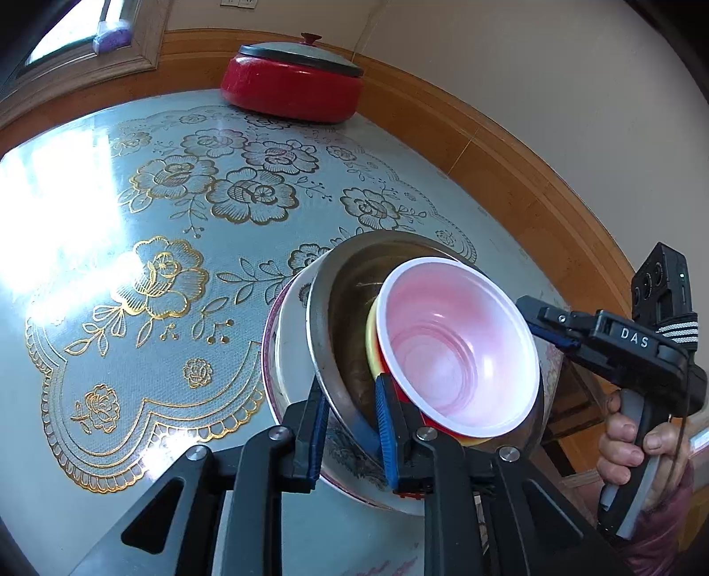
(1) Check whether the distance from the camera to the spot at pixel (409, 122) exceeds 90 inches. (yes/no)
Solution: No.
(2) From where the camera stands, is the spot at pixel (204, 439) or the spot at pixel (478, 194) closer?
Solution: The spot at pixel (204, 439).
(3) How far away does the spot at pixel (272, 97) sit from the point where this was shot? Measure in inches.
Solution: Around 15.0 inches.
(4) Does the spot at pixel (446, 144) appear deeper in the image than the spot at pixel (192, 374)? (yes/no)
Solution: Yes.
(5) From where this photo was taken, how far away is the spot at pixel (523, 344)? Measure in inches.
Solution: Around 6.3 inches.
